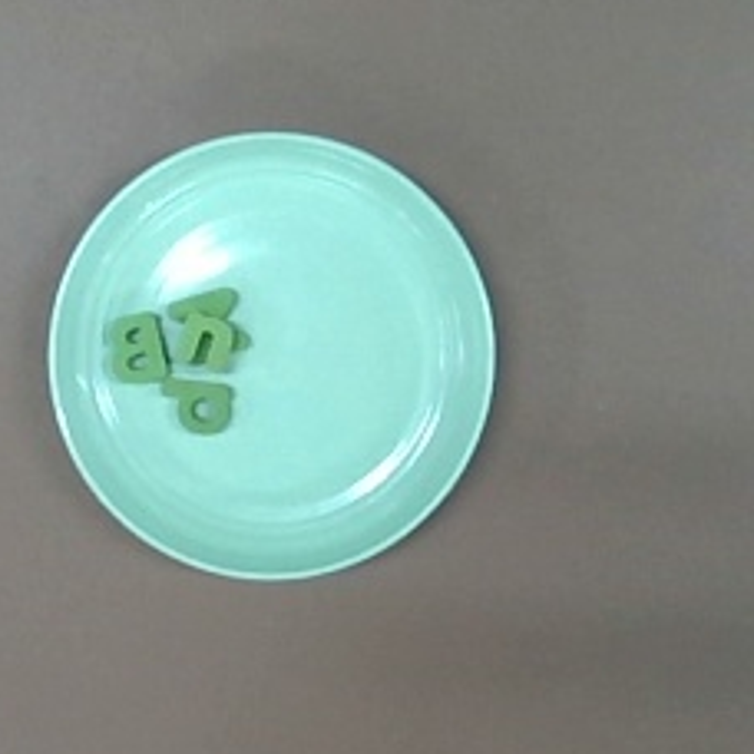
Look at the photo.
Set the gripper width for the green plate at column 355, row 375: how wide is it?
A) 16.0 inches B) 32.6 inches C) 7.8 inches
C) 7.8 inches

